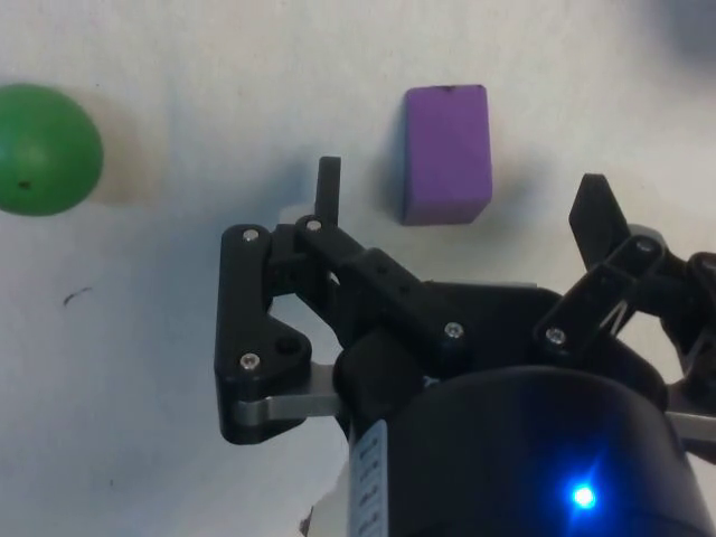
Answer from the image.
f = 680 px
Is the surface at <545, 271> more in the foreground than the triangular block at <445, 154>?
No
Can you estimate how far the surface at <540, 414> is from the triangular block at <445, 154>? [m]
Looks like 0.141 metres.
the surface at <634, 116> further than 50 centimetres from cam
No
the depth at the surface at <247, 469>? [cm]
The camera is 36.2 centimetres from the surface at <247, 469>.
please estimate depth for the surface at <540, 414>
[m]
The depth is 0.111 metres.
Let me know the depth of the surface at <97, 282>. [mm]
About 286 millimetres from the camera.
